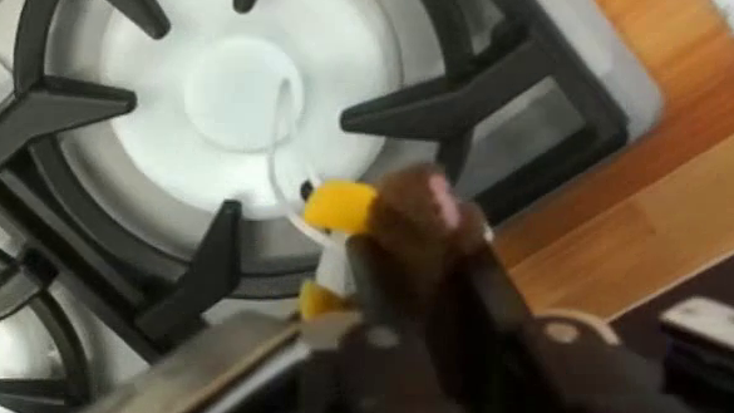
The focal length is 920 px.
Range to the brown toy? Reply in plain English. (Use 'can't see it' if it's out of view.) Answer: Depth: 160 millimetres.
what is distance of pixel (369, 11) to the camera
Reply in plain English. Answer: 213 millimetres or so.
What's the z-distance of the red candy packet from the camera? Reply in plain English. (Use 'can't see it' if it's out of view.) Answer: can't see it
